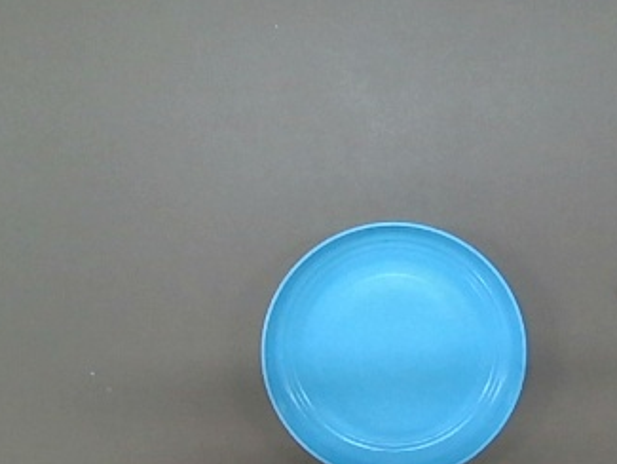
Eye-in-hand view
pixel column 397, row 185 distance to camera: 22.2 in
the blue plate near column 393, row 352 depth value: 21.9 in
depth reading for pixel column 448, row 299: 21.8 in
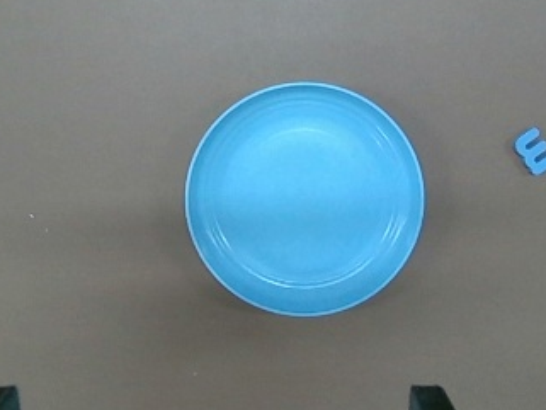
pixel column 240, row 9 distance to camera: 21.4 in
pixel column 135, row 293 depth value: 23.3 in
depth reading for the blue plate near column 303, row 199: 22.3 in
